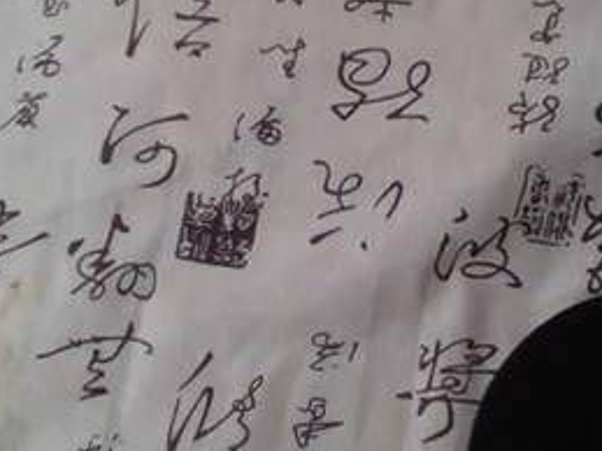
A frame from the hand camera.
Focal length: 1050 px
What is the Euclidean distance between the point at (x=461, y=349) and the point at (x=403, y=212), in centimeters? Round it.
approx 6 cm
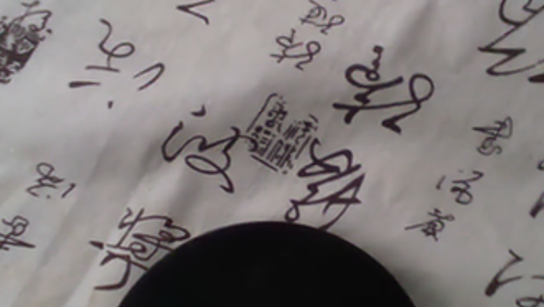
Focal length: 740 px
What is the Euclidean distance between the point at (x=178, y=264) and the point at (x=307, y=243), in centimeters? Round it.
approx 6 cm
